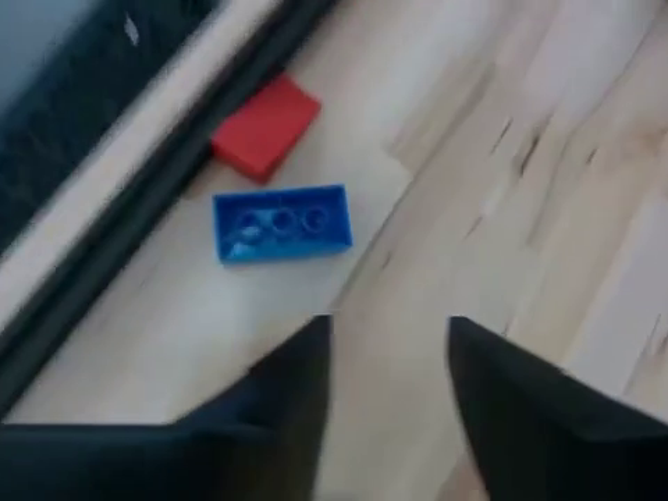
Measured from the camera, the spot at pixel x=515, y=457 is 6.9 cm away.
The z-distance from the camera to the spot at pixel x=450, y=401 is 24.1 cm.
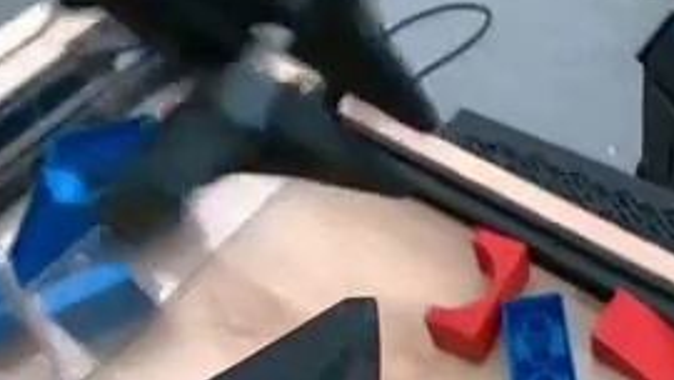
Measured from the camera, the spot at pixel x=535, y=68 is 172.7 cm away.
The z-distance from the camera to the spot at pixel x=532, y=161 is 83.2 cm.
